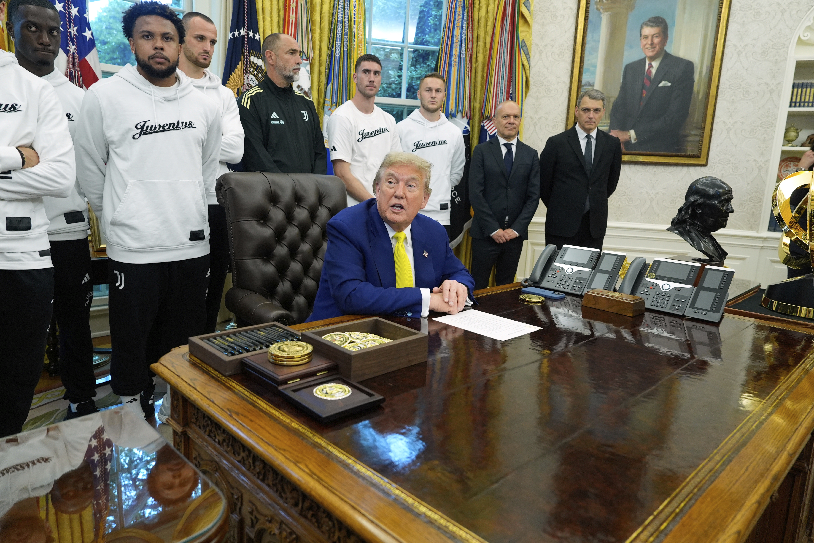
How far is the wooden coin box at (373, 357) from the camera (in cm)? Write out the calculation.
Opposite edges: (301, 334), (426, 356)
Real size ≈ 32.0 cm
Size in the image = √((426 − 301)² + (356 − 334)²) = 127 px
Focal length ≈ 540 px
Depth = focal length × real size / size in the image = 540 × 32.0 / 127 = 136.1 cm
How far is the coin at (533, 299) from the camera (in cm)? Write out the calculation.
Opposite edges: (518, 297), (544, 300)
Real size ≈ 10.3 cm
Size in the image = √((544 − 518)² + (300 − 297)²) = 26 px
Depth = focal length × real size / size in the image = 540 × 10.3 / 26 = 213.9 cm
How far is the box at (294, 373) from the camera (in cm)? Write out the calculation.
Opposite edges: (242, 367), (337, 368)
Real size ≈ 21.8 cm
Size in the image = √((337 − 242)² + (368 − 367)²) = 95 px
Depth = focal length × real size / size in the image = 540 × 21.8 / 95 = 123.9 cm
